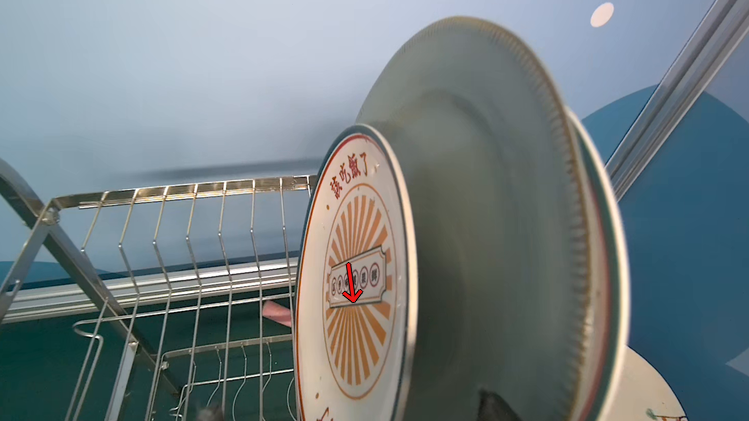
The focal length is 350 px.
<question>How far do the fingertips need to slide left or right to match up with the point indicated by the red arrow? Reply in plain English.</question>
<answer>0.7 cm to the right to line up with the point indicated by the red arrow.</answer>
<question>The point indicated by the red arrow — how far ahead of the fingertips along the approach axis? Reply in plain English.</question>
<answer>I'd say 7.6 cm.</answer>
